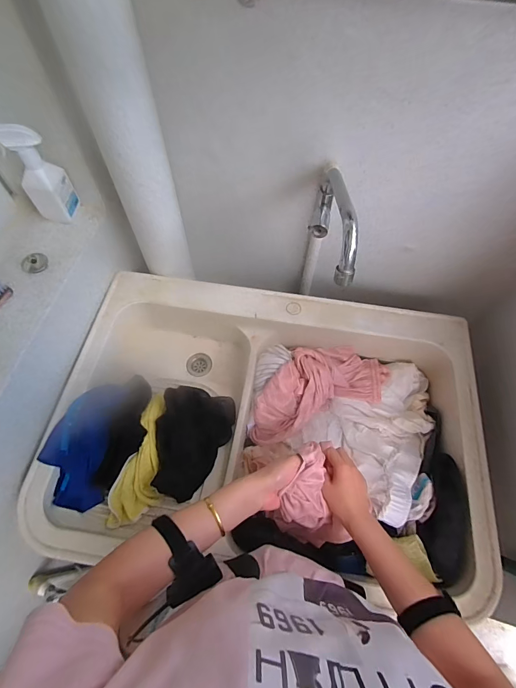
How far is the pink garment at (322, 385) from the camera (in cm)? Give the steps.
Opposite edges: (251, 423), (387, 368)
True span ≈ 34.8 cm
Span in the image = sqrt((387 - 251)^2 + (423 - 368)^2) = 147 px
Focal length ≈ 350 px
Depth = focal length * true span / span in the image = 350 * 34.8 / 147 = 82.9 cm
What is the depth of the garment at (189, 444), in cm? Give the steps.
Opposite edges: (205, 391), (177, 502)
True span ≈ 23.7 cm
Span in the image = sqrt((205 - 177)^2 + (502 - 391)^2) = 114 px
Depth = focal length * true span / span in the image = 350 * 23.7 / 114 = 72.8 cm
